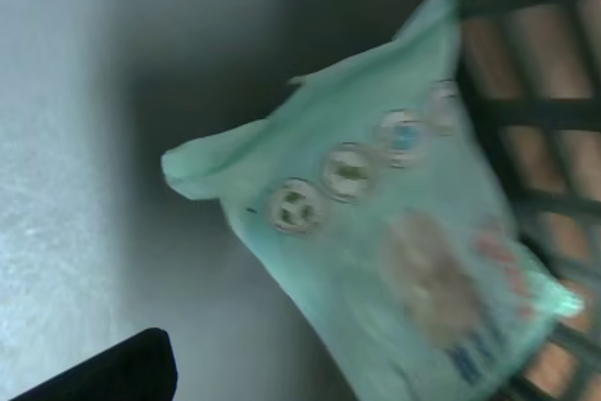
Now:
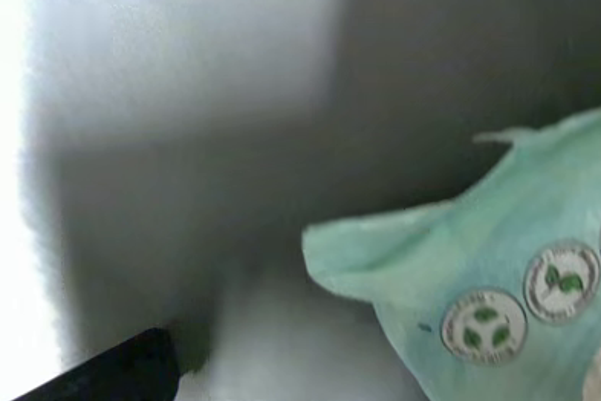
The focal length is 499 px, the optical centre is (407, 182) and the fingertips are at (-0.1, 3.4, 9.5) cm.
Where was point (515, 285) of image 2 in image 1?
[313, 176]
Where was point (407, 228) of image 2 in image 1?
[236, 142]
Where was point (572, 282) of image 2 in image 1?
[356, 172]
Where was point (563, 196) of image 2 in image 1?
[344, 114]
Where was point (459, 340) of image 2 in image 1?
[277, 218]
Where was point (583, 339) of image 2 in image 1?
[372, 213]
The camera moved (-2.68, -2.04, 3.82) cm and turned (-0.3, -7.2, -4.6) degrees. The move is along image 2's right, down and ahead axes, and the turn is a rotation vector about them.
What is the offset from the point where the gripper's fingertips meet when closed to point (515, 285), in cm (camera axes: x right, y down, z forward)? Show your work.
Match in image 1: (313, 176)
Lens distortion: small
With the camera's turn undone = (313, 176) rotated by (0.3, 7.2, 4.6) degrees = (378, 169)
Disparity in x = 378 − 515 = -137 px
Pixels from centre = 378 − 407 = -29 px
Depth = (focal length × move right − pixels from centre × move ahead) / disparity = (499 × (-2.68) − (-29) × 3.82) / (-137) = (-1337.32 − (-110.78)) / (-137) = -1226.54 / (-137) = 9.0 cm
Right of the camera = (x − centre x) × depth / focal length = (515 − 407) × 9.0 / 499 = 1.9 cm
Down from the camera = (y − centre y) × depth / focal length = (285 − 182) × 9.0 / 499 = 1.9 cm
From the fingertips = (right, down, depth) − fingertips = (1.9, 1.9, 9.0) − (-0.1, 3.4, 9.5) = (2.0, -1.5, -0.5) cm
Is that point where the fingertips would close? maybe
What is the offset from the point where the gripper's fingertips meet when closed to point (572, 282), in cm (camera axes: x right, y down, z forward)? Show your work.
Match in image 1: (356, 172)
Lens distortion: small
With the camera's turn undone = (356, 172) rotated by (0.3, 7.2, 4.6) degrees = (420, 168)
Disparity in x = 420 − 572 = -152 px
Pixels from centre = 420 − 407 = 13 px
Depth = (focal length × move right − pixels from centre × move ahead) / disparity = (499 × (-2.68) − 13 × 3.82) / (-152) = (-1337.32 − 49.66) / (-152) = -1386.98 / (-152) = 9.1 cm
Right of the camera = (x − centre x) × depth / focal length = (572 − 407) × 9.1 / 499 = 3.0 cm
Down from the camera = (y − centre y) × depth / focal length = (282 − 182) × 9.1 / 499 = 1.8 cm
From the fingertips = (right, down, depth) − fingertips = (3.0, 1.8, 9.1) − (-0.1, 3.4, 9.5) = (3.1, -1.6, -0.4) cm
Is that point where the fingertips would close? maybe
